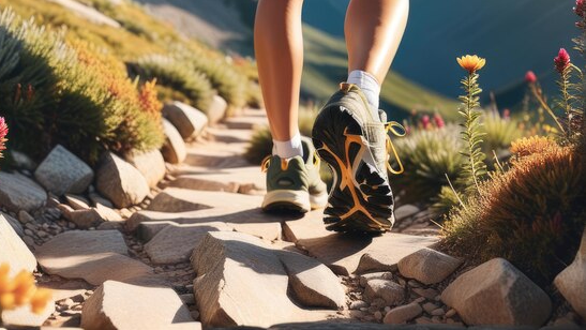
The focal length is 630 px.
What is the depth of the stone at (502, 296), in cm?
195.2
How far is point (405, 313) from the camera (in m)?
2.148
